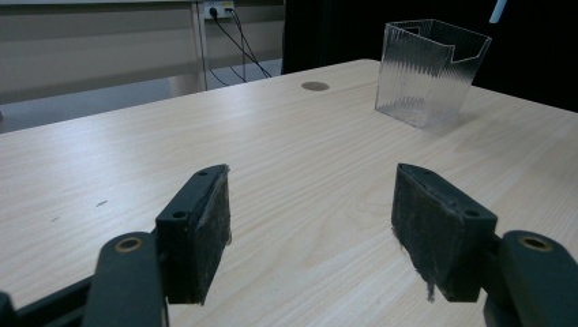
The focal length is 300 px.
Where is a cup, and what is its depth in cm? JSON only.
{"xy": [428, 72], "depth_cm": 34.7}
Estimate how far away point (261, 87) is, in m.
0.502
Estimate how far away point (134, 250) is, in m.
0.065
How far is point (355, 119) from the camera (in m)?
0.403
